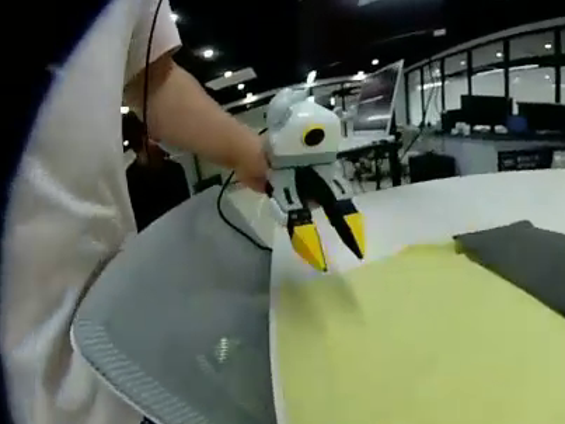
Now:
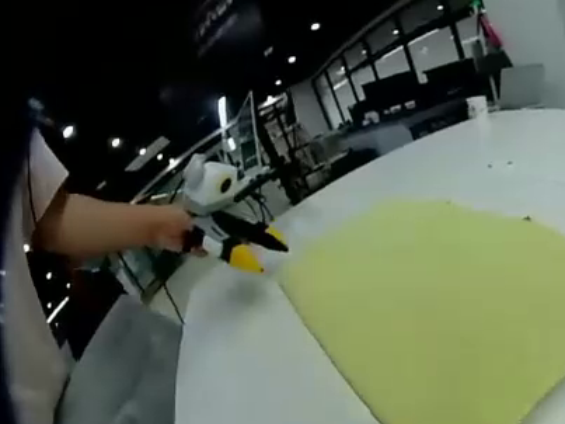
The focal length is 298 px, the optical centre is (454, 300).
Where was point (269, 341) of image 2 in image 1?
[447, 303]
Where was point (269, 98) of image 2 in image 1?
[360, 74]
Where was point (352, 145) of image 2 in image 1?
[437, 148]
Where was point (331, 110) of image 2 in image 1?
[415, 106]
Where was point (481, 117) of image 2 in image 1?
out of view
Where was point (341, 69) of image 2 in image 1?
[436, 71]
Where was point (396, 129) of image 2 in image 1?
[484, 149]
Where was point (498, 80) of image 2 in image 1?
out of view
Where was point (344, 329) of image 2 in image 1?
[545, 315]
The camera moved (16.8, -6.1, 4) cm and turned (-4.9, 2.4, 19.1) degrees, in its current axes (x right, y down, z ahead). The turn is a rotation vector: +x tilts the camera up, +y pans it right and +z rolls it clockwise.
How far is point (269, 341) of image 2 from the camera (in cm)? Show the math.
Match in image 1: (447, 303)
Lens distortion: too large to triangulate
Depth by eye ≈ 26.3 cm
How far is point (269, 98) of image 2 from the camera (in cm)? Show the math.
Match in image 1: (360, 74)
Lens distortion: too large to triangulate
Depth by eye ≈ 422.2 cm
